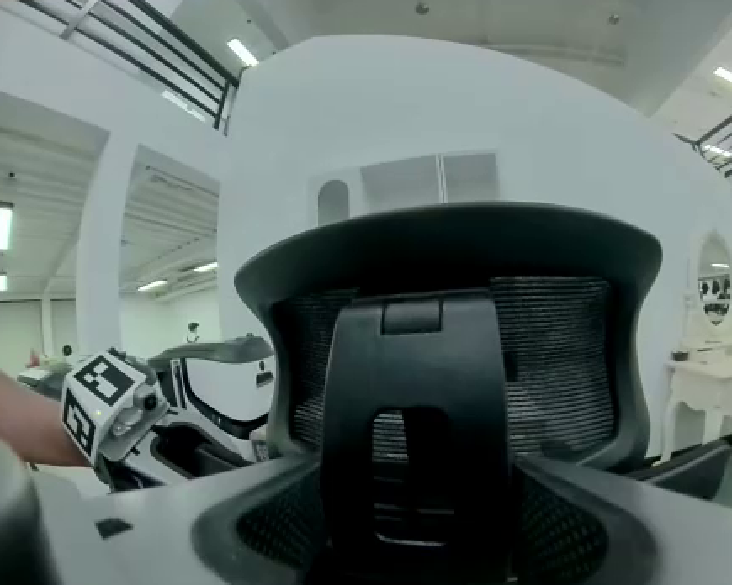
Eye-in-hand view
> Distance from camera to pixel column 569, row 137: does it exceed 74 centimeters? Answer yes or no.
yes
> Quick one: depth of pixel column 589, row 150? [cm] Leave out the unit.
97.9
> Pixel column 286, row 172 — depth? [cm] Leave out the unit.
172.1
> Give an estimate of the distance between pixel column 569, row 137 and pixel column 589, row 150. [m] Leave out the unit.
0.133
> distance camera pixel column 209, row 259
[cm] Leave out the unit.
437.4
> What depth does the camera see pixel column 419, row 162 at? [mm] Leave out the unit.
1230
